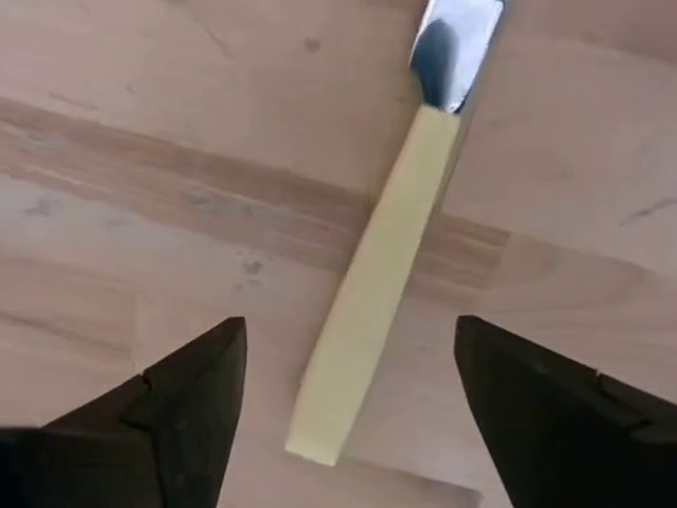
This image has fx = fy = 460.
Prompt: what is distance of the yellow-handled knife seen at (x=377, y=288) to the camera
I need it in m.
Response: 0.139

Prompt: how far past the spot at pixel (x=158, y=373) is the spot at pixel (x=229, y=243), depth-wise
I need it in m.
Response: 0.069

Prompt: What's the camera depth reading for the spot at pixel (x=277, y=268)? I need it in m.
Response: 0.144

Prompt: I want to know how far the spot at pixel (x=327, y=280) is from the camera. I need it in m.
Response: 0.145

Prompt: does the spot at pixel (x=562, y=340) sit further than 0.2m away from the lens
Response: no

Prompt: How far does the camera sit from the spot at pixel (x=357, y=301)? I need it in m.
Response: 0.141

